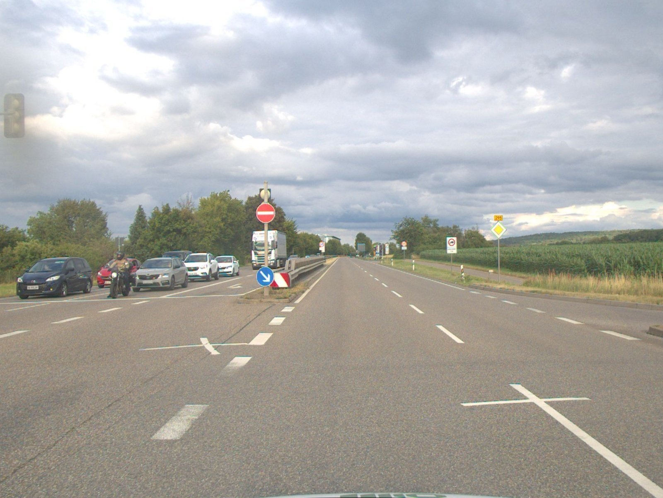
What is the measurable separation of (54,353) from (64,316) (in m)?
8.09

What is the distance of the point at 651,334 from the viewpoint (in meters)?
13.6

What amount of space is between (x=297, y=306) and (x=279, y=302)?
1.12 metres

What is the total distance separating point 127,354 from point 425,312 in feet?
30.9

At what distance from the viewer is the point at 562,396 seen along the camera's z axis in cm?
737

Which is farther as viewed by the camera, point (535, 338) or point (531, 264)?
point (531, 264)

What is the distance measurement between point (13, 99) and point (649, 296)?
71.4 ft

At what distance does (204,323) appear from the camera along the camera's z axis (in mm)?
15036

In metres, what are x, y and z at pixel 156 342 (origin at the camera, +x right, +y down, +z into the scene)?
(-3.11, 1.59, 12.07)

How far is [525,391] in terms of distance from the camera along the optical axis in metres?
7.74

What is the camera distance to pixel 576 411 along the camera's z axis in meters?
6.66

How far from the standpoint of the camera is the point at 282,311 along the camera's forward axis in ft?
58.2

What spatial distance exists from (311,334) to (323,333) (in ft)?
0.84

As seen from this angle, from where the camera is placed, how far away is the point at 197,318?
1649 centimetres

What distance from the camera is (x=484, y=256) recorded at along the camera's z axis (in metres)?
72.0

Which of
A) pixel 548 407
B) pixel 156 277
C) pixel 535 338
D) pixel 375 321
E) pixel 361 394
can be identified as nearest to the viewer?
pixel 548 407

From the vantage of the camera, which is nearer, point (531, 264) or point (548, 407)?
point (548, 407)

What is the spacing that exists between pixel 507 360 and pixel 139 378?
17.2ft

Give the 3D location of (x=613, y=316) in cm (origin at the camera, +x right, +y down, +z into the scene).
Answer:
(756, 173, 1766)

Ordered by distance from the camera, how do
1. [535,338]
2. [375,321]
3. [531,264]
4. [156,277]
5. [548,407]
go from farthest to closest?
1. [531,264]
2. [156,277]
3. [375,321]
4. [535,338]
5. [548,407]

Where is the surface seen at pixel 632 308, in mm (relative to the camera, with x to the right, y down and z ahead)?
(9390, 1763, 20567)

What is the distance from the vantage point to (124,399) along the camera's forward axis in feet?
23.9

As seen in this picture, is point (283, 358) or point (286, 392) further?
point (283, 358)
